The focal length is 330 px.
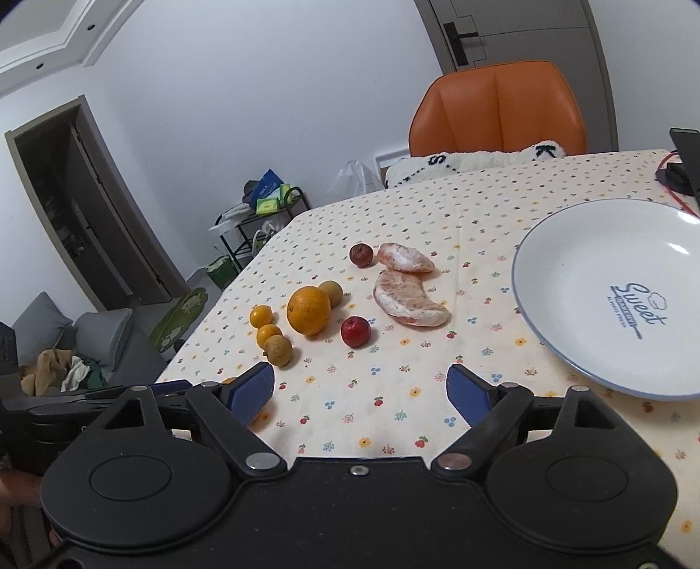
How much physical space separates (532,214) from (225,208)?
2275 millimetres

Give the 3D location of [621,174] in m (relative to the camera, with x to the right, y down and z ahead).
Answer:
(0.355, -0.156, 0.315)

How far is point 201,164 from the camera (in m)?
2.00

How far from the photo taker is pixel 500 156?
26.00 inches

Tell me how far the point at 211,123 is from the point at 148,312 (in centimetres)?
194.6

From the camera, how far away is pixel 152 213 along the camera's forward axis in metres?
2.31

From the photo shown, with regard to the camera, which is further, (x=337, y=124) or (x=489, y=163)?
(x=337, y=124)

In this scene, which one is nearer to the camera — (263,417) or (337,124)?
(263,417)

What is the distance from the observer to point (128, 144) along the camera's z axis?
2.00 metres

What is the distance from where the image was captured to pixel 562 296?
210 millimetres

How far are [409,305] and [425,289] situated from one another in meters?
0.05

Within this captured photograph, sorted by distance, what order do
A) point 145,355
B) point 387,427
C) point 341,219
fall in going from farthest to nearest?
point 145,355 → point 341,219 → point 387,427

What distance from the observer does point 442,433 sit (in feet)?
0.58

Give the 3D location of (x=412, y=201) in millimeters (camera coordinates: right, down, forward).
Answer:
(79, -131, 469)

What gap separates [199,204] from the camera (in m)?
2.24

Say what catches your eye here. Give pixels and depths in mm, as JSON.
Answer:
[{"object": "white plate", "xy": [613, 289], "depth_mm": 194}, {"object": "segments", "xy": [409, 300], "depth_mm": 263}, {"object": "red fruit", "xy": [355, 331], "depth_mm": 260}]

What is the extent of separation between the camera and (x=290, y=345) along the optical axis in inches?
11.06

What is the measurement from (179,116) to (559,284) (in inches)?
95.51
